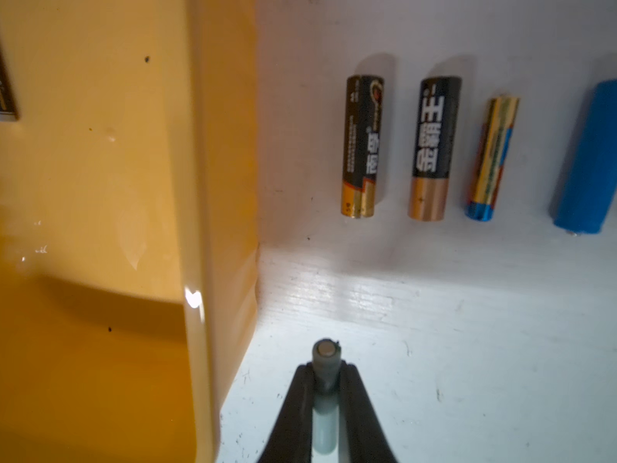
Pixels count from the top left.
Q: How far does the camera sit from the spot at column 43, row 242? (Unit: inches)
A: 5.9 in
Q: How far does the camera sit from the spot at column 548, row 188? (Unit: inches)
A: 3.8 in
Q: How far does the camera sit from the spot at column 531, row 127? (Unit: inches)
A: 3.7 in
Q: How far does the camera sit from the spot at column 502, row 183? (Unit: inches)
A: 3.9 in
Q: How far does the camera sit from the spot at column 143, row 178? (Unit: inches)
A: 5.0 in
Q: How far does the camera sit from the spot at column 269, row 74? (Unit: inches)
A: 4.1 in
